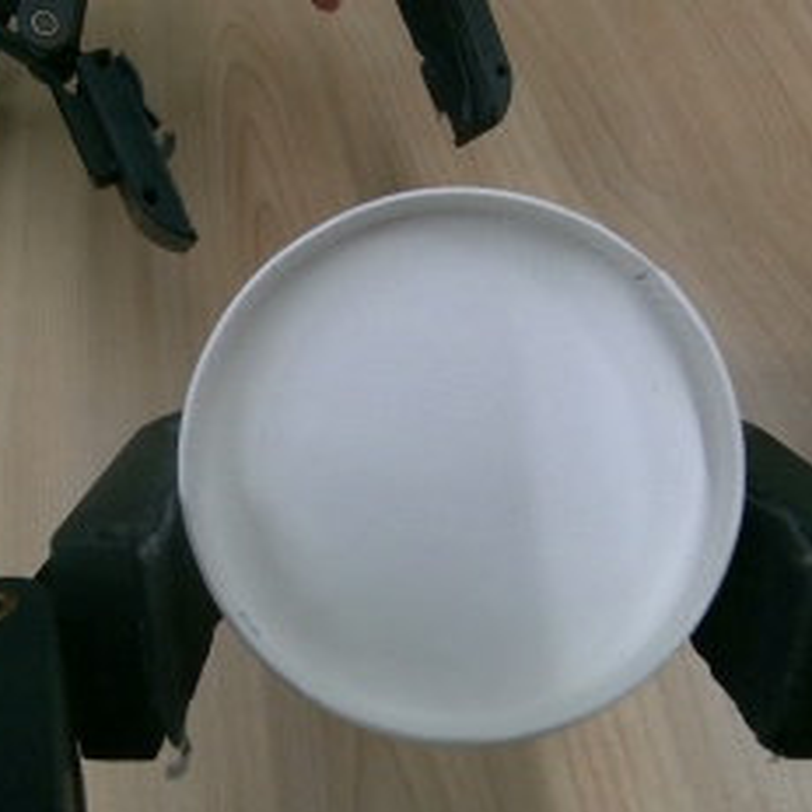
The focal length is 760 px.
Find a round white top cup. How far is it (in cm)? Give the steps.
Pixel: (460, 428)
Opposite edges: (180, 465), (743, 465)
Size in the image = 743 - 180 = 563 px
True size: about 5.6 cm
Depth = focal length * true size / size in the image = 760 * 5.6 / 563 = 7.6 cm
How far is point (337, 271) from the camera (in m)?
0.08
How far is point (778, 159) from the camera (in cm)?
24.9
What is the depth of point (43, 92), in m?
0.35
